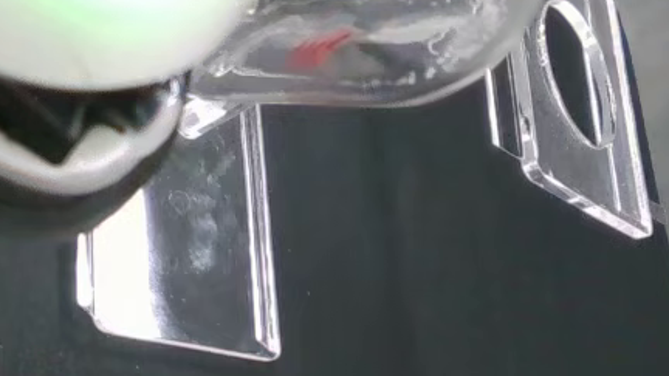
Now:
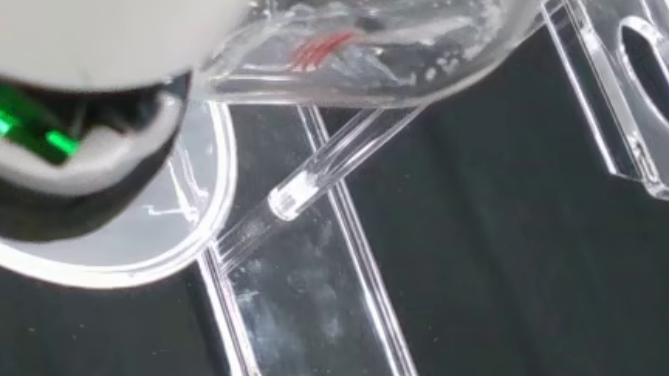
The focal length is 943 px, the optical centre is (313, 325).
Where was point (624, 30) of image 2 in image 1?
[552, 12]
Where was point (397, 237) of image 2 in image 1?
[301, 193]
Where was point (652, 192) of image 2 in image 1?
[526, 171]
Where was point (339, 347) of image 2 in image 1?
[203, 279]
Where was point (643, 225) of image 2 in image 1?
[557, 260]
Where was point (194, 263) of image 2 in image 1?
hidden
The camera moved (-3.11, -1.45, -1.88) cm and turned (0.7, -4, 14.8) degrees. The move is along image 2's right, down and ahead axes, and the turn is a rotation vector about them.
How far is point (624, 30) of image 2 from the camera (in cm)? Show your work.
Same point in image 1: (552, 12)
Lens distortion: small
Without the rotation = (552, 12) rotated by (-0.7, 4, -14.8) degrees = (533, -40)
Parallax in x = 533 − 624 = -91 px
Pixels from centre = 533 − 313 = 220 px
Depth = (focal length × move right − pixels from centre × move ahead) ÷ parallax = (943 × (-3.11) − 220 × (-1.88)) ÷ (-91) = (-2932.73 − (-413.6)) ÷ (-91) = -2519.13 ÷ (-91) = 27.7 cm
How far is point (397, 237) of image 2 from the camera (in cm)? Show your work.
Same point in image 1: (301, 193)
Lens distortion: small
Without the rotation = (301, 193) rotated by (-0.7, 4, -14.8) degrees = (334, 204)
Parallax in x = 334 − 397 = -63 px
Pixels from centre = 334 − 313 = 21 px
Depth = (focal length × move right − pixels from centre × move ahead) ÷ parallax = (943 × (-3.11) − 21 × (-1.88)) ÷ (-63) = (-2932.73 − (-39.48)) ÷ (-63) = -2893.25 ÷ (-63) = 45.9 cm
